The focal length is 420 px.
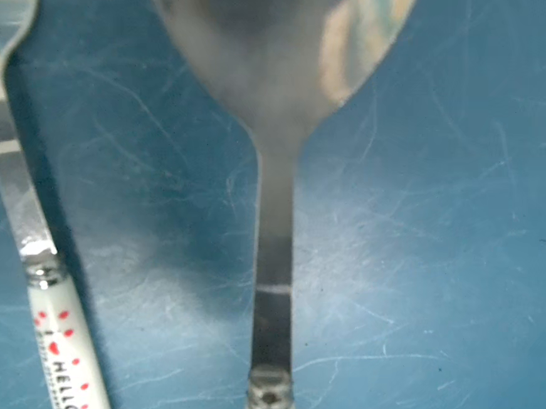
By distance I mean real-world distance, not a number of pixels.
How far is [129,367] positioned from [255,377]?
61 mm

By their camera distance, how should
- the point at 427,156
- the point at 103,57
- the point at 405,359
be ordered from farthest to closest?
the point at 405,359, the point at 427,156, the point at 103,57

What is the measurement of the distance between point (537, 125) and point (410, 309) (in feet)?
0.193

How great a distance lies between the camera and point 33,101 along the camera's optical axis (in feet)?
0.302

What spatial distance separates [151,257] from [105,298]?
0.017 metres

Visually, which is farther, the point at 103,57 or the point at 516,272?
the point at 516,272

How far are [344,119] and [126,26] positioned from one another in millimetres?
53

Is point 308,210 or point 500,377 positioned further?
point 500,377

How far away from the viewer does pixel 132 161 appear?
0.100 metres

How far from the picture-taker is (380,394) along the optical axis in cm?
14.0

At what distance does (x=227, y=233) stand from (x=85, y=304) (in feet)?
0.138

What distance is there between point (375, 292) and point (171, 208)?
0.063 meters

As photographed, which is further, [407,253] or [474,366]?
[474,366]

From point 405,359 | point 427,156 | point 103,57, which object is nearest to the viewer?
point 103,57

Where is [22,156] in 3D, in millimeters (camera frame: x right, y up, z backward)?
(-54, 9, -90)

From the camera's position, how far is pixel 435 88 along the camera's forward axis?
0.106 m

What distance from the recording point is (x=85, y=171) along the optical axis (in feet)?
0.324

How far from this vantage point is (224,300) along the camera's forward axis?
11.7 centimetres

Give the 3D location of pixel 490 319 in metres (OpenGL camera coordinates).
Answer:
(0.070, -0.035, -0.136)

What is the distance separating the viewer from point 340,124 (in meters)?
0.105

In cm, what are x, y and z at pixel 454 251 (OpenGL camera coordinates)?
(5.3, -1.3, -12.4)

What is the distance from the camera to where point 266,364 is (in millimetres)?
76

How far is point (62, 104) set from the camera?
9.3 cm
